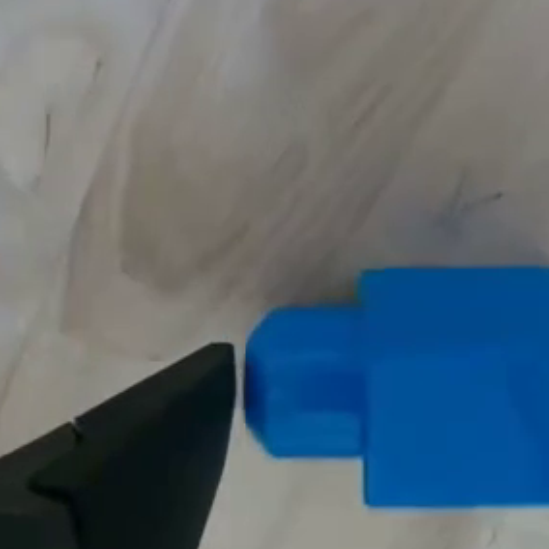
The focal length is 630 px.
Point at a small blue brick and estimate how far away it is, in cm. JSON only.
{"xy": [441, 379], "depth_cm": 9.7}
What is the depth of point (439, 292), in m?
0.114
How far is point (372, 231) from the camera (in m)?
0.121
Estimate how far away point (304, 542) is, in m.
0.153
